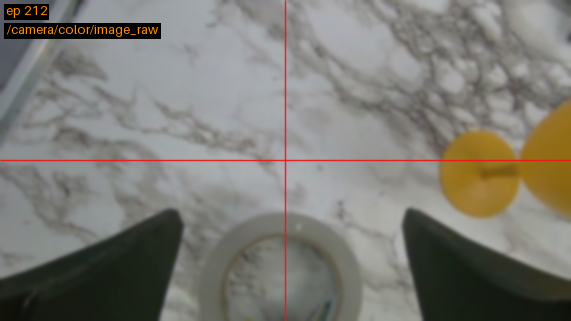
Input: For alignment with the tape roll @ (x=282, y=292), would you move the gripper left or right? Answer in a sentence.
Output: It's left for the tape roll @ (x=282, y=292).
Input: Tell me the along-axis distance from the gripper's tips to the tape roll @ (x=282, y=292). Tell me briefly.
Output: Roughly 1.3 inches.
